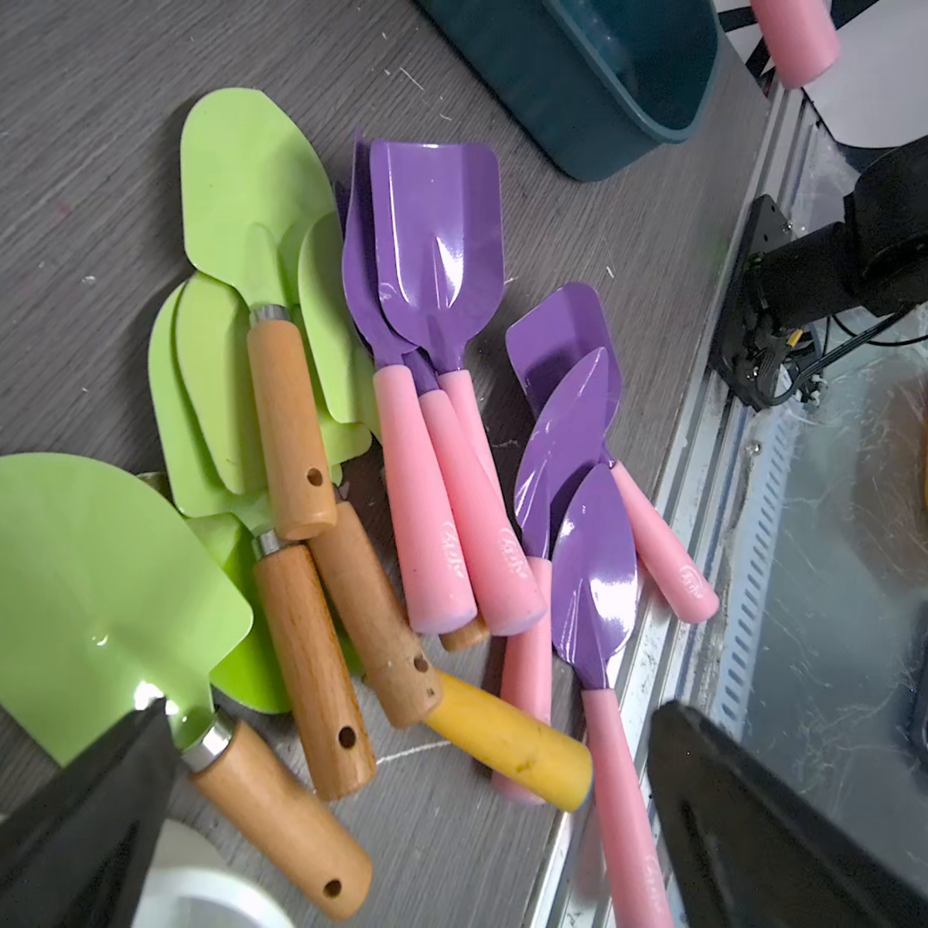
The camera sees the green shovels at (x=78, y=578) at a depth of sixteen centimetres.
From the hand's current position, the green shovels at (x=78, y=578) is to the left.
